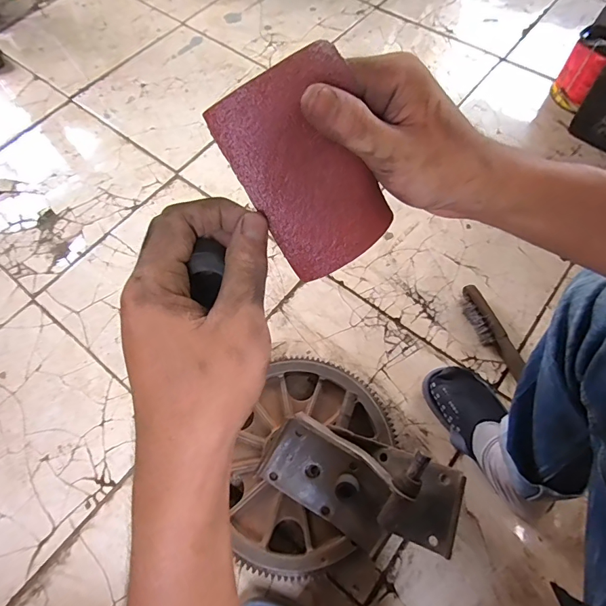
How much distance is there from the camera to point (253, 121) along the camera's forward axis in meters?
0.187

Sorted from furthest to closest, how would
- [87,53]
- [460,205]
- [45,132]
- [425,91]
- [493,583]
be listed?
1. [87,53]
2. [45,132]
3. [493,583]
4. [460,205]
5. [425,91]

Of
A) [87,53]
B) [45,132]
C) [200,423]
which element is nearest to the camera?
[200,423]

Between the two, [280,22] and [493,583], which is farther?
[280,22]

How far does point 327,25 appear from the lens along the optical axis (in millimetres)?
1193

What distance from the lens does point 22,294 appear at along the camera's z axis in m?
0.839

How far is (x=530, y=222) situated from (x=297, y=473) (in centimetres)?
48.6

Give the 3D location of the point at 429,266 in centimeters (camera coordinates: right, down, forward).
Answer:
(25.4, -7.3, 83.0)

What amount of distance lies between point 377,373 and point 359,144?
1.947 feet

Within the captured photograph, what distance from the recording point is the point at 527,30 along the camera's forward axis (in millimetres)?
1138

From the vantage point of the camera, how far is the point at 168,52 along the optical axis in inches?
44.38

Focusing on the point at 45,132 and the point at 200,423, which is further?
the point at 45,132

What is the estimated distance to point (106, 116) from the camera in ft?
3.377

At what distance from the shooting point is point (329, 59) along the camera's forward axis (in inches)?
7.52

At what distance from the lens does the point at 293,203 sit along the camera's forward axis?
20.3cm

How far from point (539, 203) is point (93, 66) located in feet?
4.103

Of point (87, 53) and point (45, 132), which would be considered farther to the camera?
point (87, 53)

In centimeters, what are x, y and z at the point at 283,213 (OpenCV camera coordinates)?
(-1.0, -4.4, 20.4)

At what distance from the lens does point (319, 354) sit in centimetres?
76.0

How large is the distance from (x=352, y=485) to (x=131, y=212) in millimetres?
717

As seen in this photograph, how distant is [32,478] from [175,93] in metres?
0.907

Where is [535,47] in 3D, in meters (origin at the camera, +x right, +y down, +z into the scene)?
(0.635, -0.698, 1.132)

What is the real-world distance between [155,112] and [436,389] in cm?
90.7
